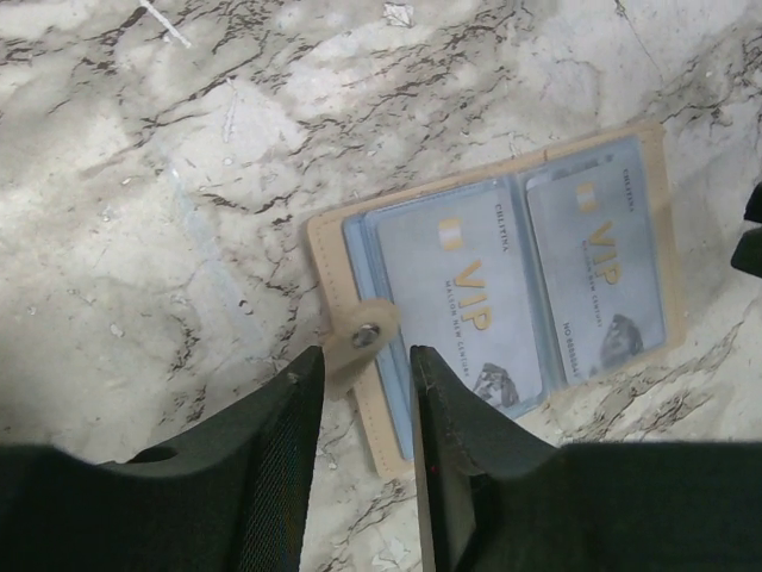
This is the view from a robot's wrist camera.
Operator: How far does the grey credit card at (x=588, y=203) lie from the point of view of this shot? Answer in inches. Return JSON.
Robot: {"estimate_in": 8.6}
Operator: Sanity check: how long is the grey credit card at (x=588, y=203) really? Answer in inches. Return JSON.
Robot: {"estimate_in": 3.8}
